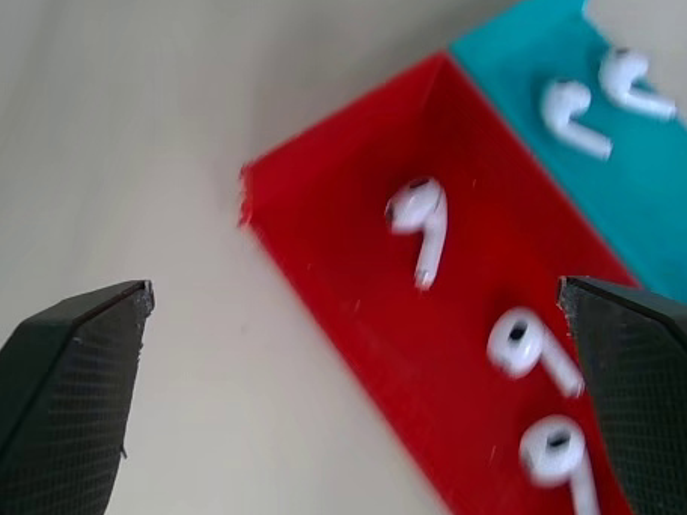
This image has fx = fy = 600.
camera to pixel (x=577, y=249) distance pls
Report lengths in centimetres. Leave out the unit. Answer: 23.4
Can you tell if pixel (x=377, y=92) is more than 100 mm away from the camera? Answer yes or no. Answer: Yes.
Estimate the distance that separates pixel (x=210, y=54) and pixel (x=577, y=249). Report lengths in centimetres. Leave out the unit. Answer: 16.9
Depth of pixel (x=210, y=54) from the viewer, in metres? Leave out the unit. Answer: 0.246
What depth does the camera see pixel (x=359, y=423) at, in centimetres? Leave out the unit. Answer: 22.4
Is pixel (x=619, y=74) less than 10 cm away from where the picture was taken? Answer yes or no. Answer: No.
